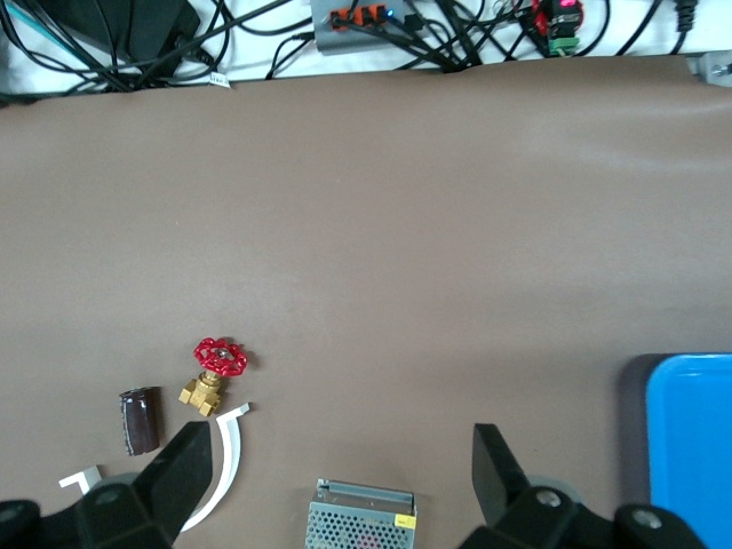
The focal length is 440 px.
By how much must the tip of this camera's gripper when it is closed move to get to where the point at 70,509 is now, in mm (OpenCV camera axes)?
(-60, -8, -61)

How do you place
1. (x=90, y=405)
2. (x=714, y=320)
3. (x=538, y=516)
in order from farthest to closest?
(x=90, y=405), (x=714, y=320), (x=538, y=516)

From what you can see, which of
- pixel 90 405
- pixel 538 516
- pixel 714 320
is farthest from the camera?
pixel 90 405

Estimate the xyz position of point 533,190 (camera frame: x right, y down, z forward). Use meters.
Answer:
(0.166, -0.090, 0.448)

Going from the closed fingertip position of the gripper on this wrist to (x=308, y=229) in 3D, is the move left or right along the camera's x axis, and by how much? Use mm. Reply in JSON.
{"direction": "left", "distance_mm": 53}

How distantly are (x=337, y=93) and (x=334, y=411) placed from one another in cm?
32.8

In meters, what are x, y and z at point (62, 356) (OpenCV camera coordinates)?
(-0.325, 0.081, 0.465)

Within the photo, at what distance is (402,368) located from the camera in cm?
44.6

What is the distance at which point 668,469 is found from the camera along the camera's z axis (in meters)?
0.425

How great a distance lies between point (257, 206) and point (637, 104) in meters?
0.402

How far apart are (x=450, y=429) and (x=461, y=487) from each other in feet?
0.191

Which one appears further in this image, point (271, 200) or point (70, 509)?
point (271, 200)

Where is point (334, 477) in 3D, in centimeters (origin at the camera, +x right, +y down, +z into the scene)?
(-3.5, 19.9, 44.4)

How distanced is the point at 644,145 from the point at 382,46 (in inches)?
11.26

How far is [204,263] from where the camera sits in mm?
462

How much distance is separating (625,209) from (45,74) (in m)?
0.630

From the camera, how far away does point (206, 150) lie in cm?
46.7

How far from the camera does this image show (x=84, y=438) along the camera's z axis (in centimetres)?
46.0

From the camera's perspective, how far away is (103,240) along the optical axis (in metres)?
0.468

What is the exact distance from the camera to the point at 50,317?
1.534 feet

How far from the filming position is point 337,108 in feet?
1.516

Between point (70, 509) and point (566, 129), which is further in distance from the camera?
point (566, 129)

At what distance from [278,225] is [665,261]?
0.391 metres

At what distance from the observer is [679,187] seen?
440 mm

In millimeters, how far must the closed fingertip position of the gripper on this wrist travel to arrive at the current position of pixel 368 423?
293

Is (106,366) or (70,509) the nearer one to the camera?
(70,509)

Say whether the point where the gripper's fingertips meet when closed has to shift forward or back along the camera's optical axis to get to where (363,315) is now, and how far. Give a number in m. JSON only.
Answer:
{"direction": "forward", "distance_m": 0.287}
